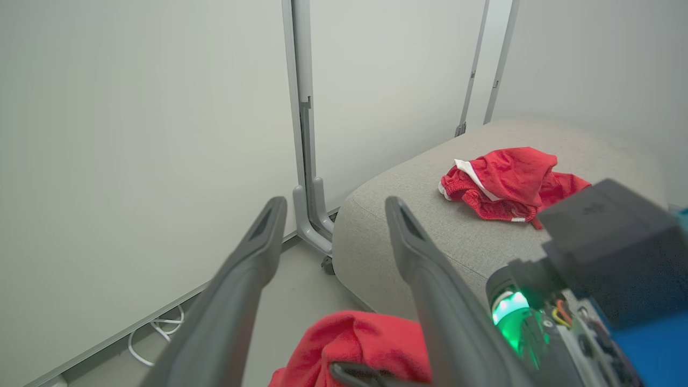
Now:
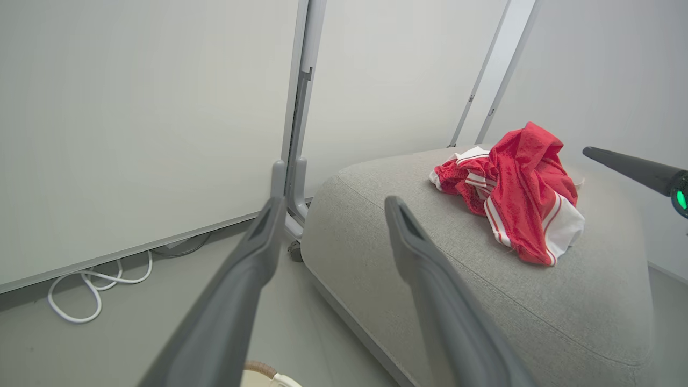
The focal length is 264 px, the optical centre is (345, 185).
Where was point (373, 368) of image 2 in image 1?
hidden
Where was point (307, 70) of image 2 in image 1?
[306, 99]
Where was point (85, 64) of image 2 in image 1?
[117, 155]
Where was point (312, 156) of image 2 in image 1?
[326, 174]
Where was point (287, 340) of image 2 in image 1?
hidden
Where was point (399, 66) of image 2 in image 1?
[393, 68]
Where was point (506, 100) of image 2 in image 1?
[508, 70]
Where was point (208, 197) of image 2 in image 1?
[242, 234]
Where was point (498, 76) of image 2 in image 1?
[496, 47]
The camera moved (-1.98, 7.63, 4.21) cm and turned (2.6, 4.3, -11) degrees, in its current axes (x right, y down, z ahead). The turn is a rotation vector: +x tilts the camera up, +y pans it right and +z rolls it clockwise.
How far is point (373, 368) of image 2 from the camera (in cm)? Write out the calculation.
In image 1: hidden, so can't triangulate
Depth ≈ 53.8 cm
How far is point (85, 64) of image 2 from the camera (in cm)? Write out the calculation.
In image 1: (117, 155)
Lens distortion: too large to triangulate
Depth ≈ 39.9 cm
